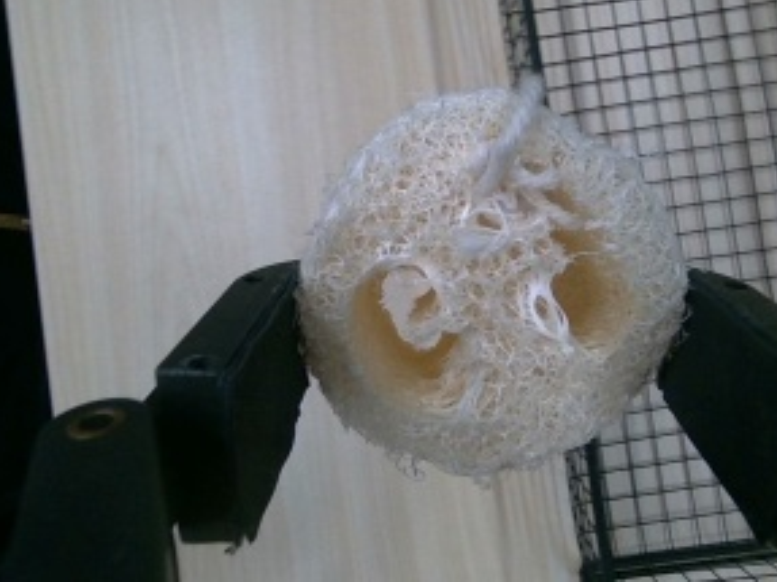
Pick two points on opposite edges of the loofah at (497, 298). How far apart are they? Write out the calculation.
Physical span ≈ 4.9 cm
Opposite edges: (344, 175), (627, 402)
Span in pixels = √((627 - 344)² + (402 - 175)²) = 363 px
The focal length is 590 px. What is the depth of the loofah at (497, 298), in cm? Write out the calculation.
Distance from the camera = focal length · physical span / span in pixels = 590 · 4.9 / 363 = 8.0 cm
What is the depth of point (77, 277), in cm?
28.8
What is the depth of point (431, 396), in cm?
7.9
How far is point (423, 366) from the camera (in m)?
0.08
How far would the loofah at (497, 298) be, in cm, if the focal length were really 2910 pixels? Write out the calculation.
Distance from the camera = focal length · physical span / span in pixels = 2910 · 4.9 / 363 = 39.3 cm
